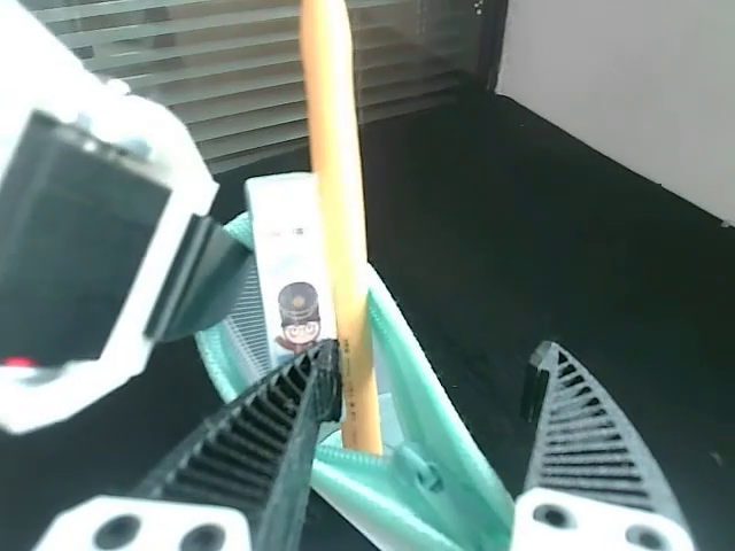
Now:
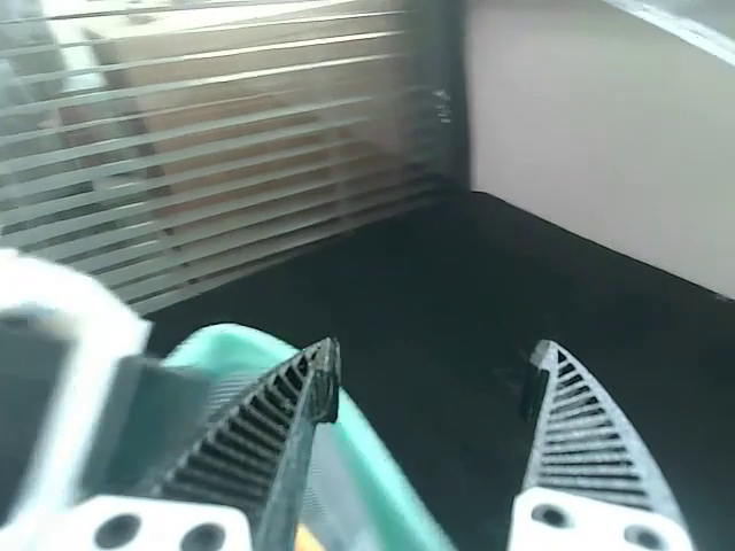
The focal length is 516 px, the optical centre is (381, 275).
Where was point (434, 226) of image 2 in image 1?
[451, 130]
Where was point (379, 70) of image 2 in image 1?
out of view
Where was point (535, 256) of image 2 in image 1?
[553, 172]
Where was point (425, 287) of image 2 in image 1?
[437, 194]
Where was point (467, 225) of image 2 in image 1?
[486, 132]
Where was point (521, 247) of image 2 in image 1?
[539, 160]
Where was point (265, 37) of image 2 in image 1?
out of view
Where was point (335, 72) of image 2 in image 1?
out of view
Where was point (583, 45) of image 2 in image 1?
out of view
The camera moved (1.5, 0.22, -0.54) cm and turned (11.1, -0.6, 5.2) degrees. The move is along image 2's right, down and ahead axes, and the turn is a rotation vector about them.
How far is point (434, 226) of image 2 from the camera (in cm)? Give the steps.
Same point in image 1: (451, 130)
Lens distortion: small
Without the rotation = (451, 130) rotated by (-11.1, 0.6, -5.2) degrees = (445, 228)
Disparity in x = 445 - 434 = 11 px
Pixels from centre = 445 - 381 = 64 px
Depth = (focal length * move right - pixels from centre * move ahead) / disparity = (516 * 1.5 - 64 * (-0.54)) / 11 = (774 - (-34.56)) / 11 = 808.56 / 11 = 73.5 cm
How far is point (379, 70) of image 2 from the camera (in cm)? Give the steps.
Same point in image 1: out of view, so can't triangulate
Estimated depth: about 66.9 cm
